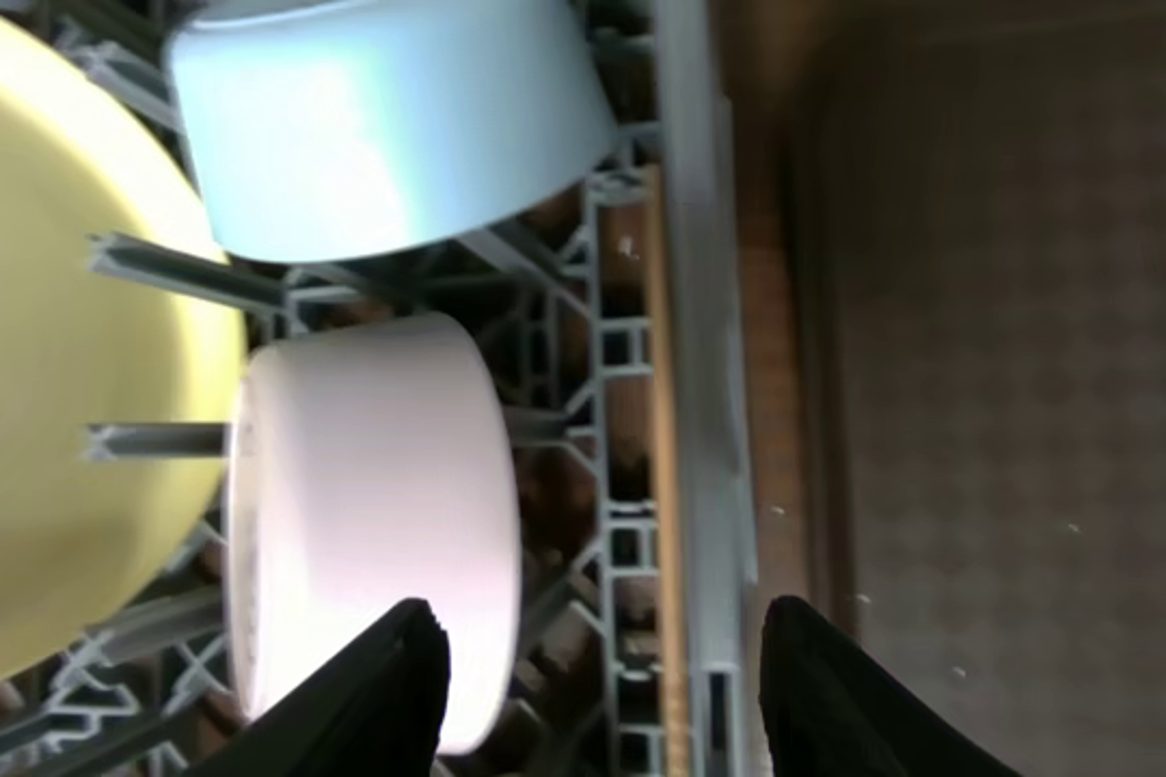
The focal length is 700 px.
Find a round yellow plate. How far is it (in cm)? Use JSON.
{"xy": [46, 348], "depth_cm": 20.8}
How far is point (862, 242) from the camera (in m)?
0.24
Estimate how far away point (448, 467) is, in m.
0.15
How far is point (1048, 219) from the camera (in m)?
0.23
